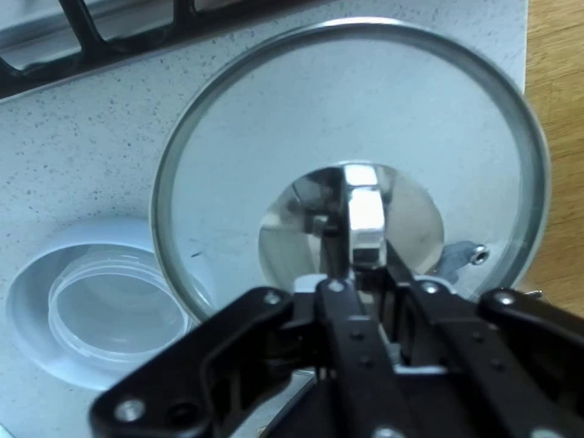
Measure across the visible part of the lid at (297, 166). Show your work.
Actual size ≈ 17.2 cm
Endpoints: (156, 179), (545, 146)
Size in pixels = √((545 − 156)² + (179 − 146)²) = 390 px
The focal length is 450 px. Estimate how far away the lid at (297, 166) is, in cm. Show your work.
Distance = focal length × actual size / size in pixels = 450 × 17.2 / 390 = 19.8 cm
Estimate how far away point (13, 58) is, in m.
0.319
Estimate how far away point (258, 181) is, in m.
0.199
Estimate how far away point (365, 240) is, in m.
0.151
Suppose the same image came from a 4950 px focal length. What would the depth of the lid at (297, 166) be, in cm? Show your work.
Distance = focal length × actual size / size in pixels = 4950 × 17.2 / 390 = 218.3 cm
